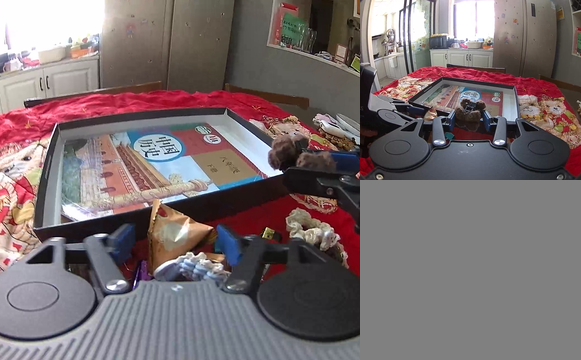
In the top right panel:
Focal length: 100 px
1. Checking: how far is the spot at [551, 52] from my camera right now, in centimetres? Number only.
102.1
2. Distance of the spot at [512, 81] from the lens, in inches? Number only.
19.8
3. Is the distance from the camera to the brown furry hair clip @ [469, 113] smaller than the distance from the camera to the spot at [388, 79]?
yep
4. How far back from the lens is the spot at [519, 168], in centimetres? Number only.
3.3
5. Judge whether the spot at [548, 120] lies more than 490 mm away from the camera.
nope
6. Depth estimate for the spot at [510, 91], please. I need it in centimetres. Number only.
37.9
